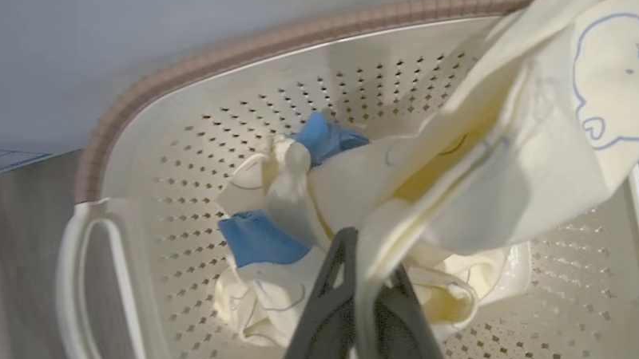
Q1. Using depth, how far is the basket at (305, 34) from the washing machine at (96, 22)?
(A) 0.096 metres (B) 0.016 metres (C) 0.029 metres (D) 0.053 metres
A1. A

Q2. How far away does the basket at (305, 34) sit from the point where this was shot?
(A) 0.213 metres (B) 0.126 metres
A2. A

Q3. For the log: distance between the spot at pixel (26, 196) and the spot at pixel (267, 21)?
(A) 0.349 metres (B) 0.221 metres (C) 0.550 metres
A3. A

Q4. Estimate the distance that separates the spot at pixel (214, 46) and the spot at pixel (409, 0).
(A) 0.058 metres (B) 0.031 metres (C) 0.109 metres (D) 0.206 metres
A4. C

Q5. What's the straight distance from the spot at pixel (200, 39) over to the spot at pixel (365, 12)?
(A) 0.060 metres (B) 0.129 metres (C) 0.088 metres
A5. C

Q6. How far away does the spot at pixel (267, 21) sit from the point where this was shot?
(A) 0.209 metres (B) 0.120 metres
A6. A

